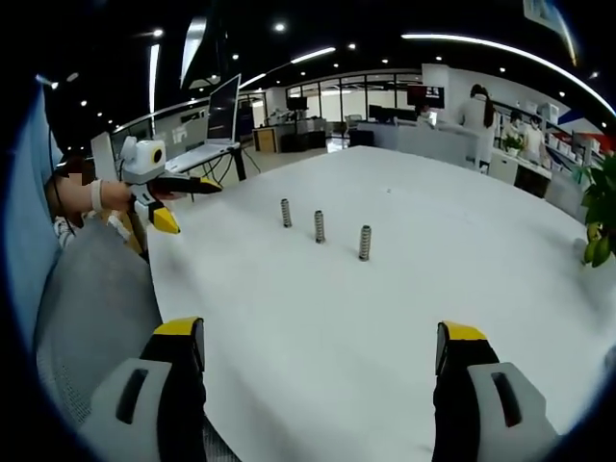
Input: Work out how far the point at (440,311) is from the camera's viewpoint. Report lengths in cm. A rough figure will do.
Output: Approx. 21 cm
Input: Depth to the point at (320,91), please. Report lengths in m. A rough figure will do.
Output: Approx. 4.95 m
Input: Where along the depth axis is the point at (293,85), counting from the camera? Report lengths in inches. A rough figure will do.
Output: Approx. 204 in
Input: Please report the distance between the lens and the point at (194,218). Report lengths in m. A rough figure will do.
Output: Approx. 0.49 m
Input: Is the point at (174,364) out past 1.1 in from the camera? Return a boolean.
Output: True
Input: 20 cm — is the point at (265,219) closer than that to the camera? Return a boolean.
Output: False
